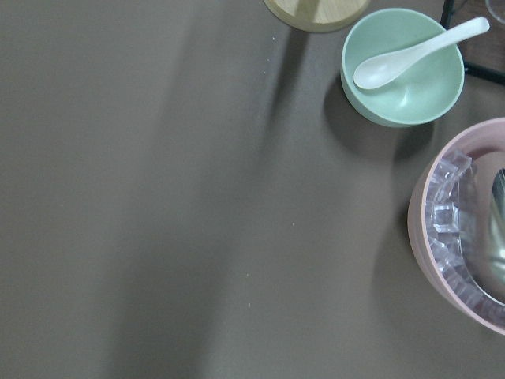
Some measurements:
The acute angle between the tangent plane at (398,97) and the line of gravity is 78 deg.
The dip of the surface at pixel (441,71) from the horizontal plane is 60 deg.
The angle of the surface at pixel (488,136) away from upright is 41 deg.
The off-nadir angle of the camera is 12 deg.
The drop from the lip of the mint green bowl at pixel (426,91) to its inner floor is 5.7 centimetres.
